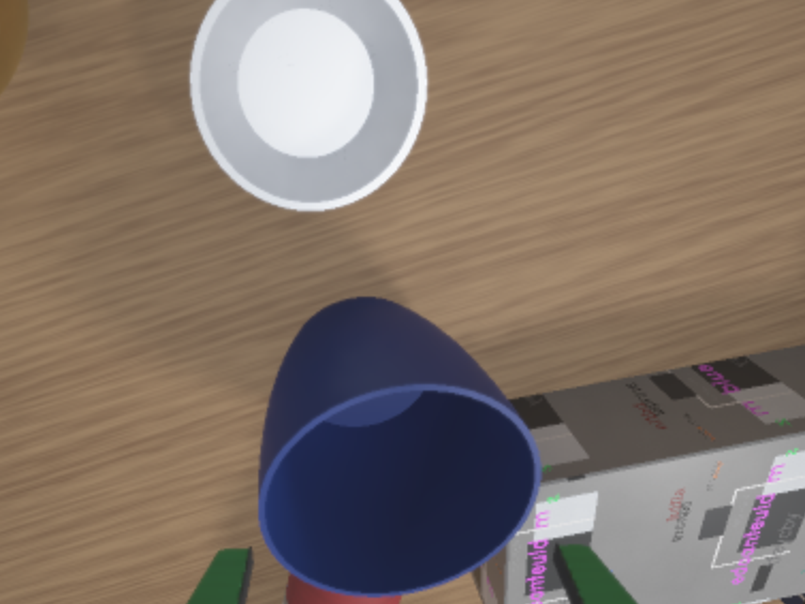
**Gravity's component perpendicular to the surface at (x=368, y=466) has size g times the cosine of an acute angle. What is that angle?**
~77°

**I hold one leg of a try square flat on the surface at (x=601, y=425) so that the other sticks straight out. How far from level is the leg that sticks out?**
~0°

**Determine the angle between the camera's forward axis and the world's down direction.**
~29°

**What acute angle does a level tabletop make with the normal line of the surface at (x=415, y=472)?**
~10°

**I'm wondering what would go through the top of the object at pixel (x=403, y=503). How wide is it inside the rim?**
~70 mm

